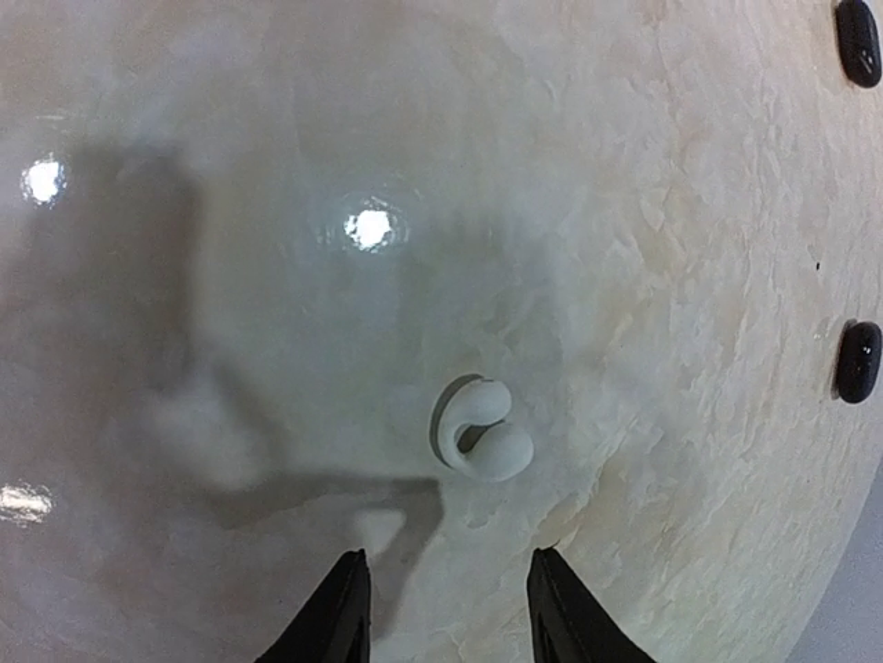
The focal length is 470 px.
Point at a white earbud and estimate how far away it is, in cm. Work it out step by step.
Location: (501, 455)
Edges: (439, 453), (507, 422)
Apparent size = √((507 − 439)² + (453 − 422)²) = 75 px
Actual size ≈ 2.0 cm
Depth = focal length × actual size ÷ apparent size = 470 × 2.0 ÷ 75 = 12.5 cm
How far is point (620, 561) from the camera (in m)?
0.166
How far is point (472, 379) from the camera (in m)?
0.122
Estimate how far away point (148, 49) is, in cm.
7.6
